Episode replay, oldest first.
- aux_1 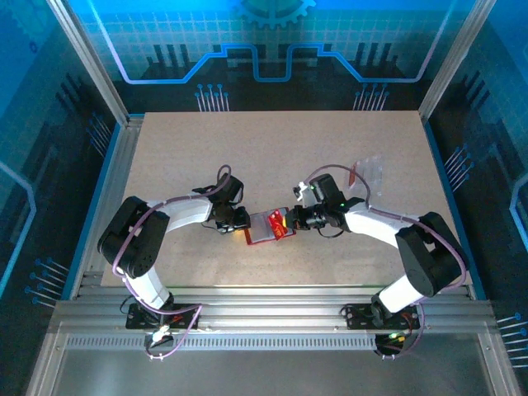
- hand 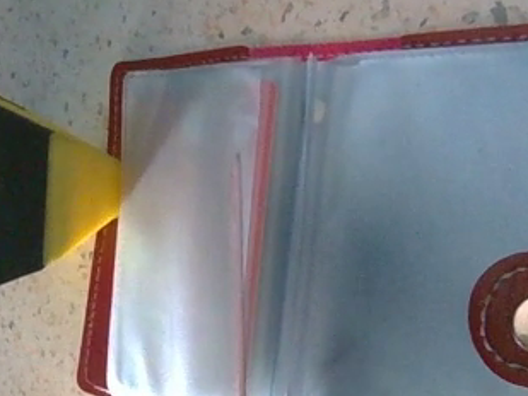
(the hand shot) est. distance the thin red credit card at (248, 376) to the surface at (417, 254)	5.2 cm
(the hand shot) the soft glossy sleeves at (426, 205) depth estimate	13.6 cm
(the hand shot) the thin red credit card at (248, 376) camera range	15.8 cm
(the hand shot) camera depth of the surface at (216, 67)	17.4 cm
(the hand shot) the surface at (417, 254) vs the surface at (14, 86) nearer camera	the surface at (417, 254)
